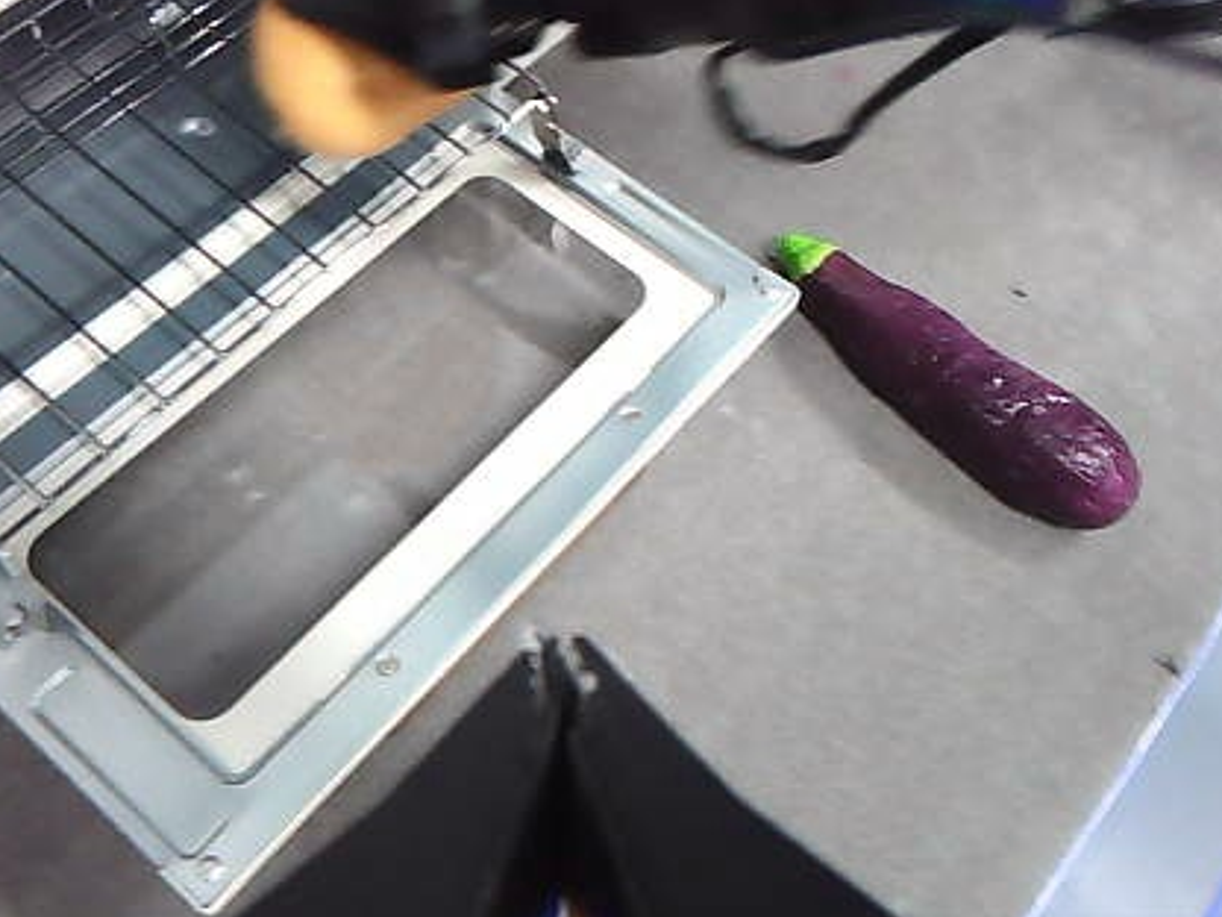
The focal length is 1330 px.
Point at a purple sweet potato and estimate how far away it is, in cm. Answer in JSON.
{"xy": [964, 383], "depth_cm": 49.1}
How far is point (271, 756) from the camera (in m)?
0.398
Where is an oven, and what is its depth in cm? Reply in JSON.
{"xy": [39, 383], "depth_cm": 45.3}
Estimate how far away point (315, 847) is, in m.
0.424
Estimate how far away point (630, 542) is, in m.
0.486
